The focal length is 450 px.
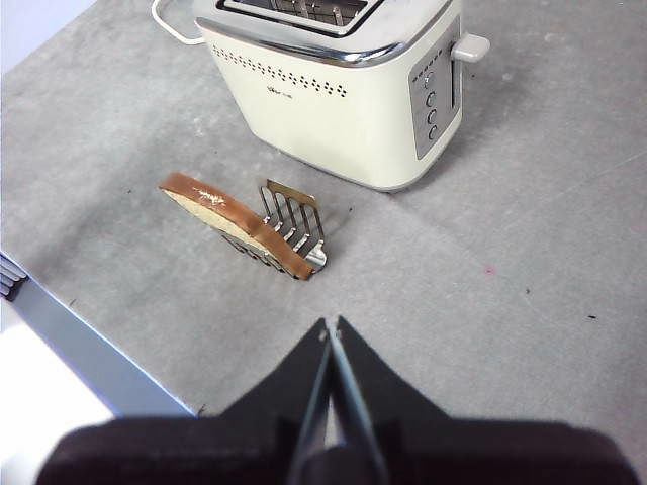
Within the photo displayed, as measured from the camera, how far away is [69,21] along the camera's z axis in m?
0.891

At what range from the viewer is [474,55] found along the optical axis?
1.256 ft

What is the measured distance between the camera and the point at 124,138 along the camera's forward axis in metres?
0.651

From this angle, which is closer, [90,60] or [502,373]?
[502,373]

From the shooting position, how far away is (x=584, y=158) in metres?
0.460

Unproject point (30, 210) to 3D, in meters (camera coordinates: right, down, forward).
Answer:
(-0.401, -0.041, 0.611)

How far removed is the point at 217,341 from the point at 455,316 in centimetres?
22.7

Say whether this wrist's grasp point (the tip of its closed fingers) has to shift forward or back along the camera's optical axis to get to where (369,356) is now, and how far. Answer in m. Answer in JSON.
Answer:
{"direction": "back", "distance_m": 0.019}

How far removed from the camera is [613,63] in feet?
1.698

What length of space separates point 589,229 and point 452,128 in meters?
0.164

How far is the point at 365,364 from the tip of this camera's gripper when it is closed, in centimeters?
2.5

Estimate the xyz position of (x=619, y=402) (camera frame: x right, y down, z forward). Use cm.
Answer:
(21.4, 12.1, 34.0)

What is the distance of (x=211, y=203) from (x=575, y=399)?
312 mm

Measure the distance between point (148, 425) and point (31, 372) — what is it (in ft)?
1.730

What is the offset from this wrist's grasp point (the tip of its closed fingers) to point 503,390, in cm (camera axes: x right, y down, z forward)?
(13.6, 8.9, 24.0)

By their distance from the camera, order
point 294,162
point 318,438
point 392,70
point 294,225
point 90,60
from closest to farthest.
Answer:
point 318,438 < point 392,70 < point 294,225 < point 294,162 < point 90,60

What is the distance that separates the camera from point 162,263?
51.3cm

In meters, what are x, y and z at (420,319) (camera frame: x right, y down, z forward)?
(0.080, 0.071, 0.411)

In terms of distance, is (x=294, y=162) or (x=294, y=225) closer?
(x=294, y=225)

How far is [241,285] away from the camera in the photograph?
47.4 cm

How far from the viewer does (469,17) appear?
619 mm

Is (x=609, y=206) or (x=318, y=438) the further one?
(x=609, y=206)

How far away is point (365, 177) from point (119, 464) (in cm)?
43.1

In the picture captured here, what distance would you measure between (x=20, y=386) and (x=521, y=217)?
53.5 cm

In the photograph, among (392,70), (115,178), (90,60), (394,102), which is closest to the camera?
(392,70)

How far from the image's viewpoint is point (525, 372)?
36.6cm

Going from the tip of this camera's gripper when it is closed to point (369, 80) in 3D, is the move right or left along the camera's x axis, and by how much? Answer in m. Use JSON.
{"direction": "right", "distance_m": 0.029}
